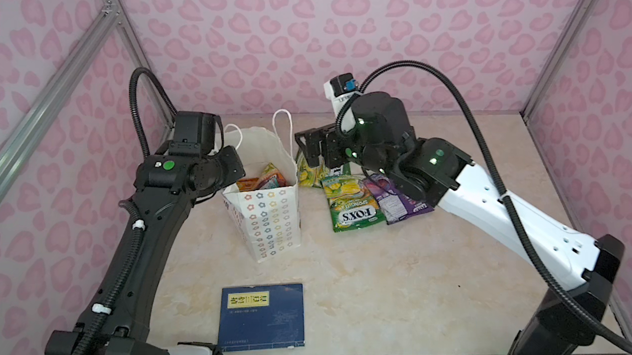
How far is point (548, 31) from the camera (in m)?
1.046
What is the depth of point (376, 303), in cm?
85.4
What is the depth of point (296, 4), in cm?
97.7
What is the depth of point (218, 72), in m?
1.132
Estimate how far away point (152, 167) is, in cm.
51.4
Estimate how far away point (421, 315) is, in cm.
84.1
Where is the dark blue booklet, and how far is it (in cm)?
(270, 309), 84.1 cm
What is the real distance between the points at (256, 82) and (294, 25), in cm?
23.1
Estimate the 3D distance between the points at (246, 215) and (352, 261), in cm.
31.1
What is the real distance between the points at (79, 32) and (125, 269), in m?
0.661
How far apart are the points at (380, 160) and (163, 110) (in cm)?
90.6
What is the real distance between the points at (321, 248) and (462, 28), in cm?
70.5
